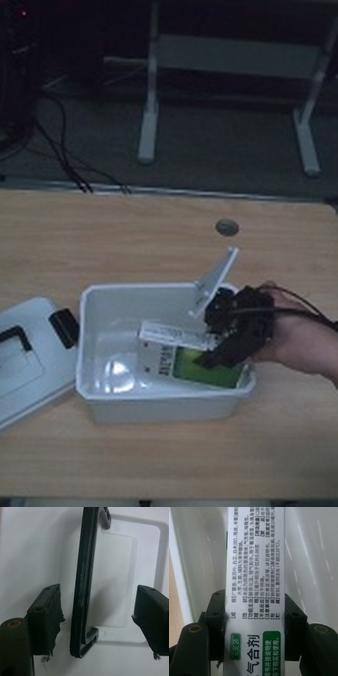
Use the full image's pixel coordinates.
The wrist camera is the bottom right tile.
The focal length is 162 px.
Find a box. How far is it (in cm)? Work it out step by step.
Pixel: (255, 562)
Edge pixels: (225, 595), (284, 596)
Apparent span = sqrt((284 - 225)**2 + (596 - 595)**2) = 59 px
Physical span ~ 2.9 cm
Depth = focal length * physical span / apparent span = 162 * 2.9 / 59 = 8.0 cm
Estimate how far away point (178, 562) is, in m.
0.130
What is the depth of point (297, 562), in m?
0.252
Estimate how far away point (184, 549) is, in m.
0.141
